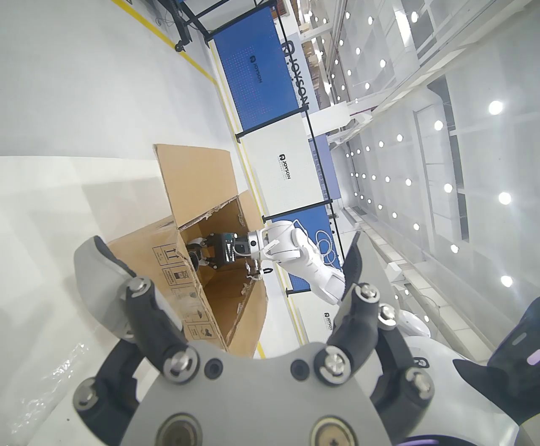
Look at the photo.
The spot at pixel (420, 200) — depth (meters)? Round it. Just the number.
5.3
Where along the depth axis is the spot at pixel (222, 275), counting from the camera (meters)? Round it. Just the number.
0.6
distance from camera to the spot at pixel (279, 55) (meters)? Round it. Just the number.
2.7
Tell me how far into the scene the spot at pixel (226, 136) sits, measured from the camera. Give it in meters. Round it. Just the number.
2.9
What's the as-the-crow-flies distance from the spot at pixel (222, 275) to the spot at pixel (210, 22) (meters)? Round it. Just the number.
3.7
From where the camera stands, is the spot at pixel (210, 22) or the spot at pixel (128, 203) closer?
spot at pixel (128, 203)
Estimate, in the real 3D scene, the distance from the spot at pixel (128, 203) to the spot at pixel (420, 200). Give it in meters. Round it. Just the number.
6.7
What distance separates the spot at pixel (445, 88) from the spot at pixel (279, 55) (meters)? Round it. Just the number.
3.7
